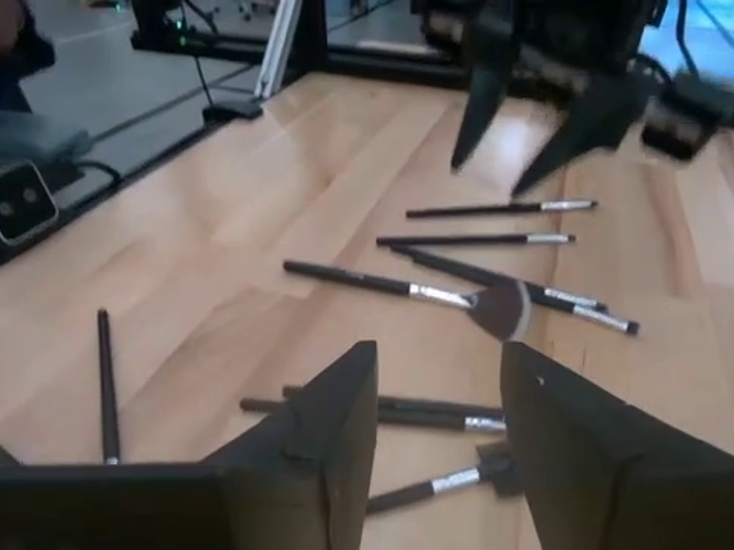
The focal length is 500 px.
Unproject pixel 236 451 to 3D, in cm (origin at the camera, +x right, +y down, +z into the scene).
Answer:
(-1.6, 2.1, 6.1)

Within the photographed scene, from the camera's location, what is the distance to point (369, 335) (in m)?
0.273

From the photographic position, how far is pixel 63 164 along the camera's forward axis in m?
0.360

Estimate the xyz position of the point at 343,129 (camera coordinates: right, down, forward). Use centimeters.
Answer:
(-2.3, -14.5, 49.8)

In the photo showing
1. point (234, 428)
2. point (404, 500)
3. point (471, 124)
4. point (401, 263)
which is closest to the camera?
point (404, 500)

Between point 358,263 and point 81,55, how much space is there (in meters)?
3.619

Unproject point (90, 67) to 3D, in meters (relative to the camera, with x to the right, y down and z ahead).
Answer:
(-1.607, -1.211, 2.987)

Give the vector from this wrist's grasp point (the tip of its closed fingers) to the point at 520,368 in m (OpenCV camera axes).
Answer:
(0.011, -0.002, -0.020)

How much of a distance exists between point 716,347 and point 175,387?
288 millimetres

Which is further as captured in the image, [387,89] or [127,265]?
[387,89]

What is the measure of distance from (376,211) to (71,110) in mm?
2607

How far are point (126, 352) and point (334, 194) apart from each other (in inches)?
7.61

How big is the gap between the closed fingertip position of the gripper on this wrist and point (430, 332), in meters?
0.167

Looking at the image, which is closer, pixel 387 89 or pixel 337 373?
pixel 337 373

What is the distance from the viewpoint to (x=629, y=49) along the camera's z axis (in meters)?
0.254

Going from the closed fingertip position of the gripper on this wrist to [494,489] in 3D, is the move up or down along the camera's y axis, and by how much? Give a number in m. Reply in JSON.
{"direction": "down", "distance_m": 0.070}

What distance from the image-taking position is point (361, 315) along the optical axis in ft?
0.938

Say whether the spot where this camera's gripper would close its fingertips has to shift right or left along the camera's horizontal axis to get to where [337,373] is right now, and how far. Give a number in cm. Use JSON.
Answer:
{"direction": "left", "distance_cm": 2.2}

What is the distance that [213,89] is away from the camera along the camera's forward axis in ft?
1.916

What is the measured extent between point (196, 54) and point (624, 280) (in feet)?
2.096

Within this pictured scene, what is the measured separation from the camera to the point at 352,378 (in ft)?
0.276

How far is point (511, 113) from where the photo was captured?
0.533m

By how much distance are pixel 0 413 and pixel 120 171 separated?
24.2 centimetres

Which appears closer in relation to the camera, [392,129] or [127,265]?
[127,265]

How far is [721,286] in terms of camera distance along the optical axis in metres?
0.302

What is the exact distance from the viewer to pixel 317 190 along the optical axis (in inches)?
15.71

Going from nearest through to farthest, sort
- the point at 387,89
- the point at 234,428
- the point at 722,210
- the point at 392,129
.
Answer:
1. the point at 234,428
2. the point at 722,210
3. the point at 392,129
4. the point at 387,89
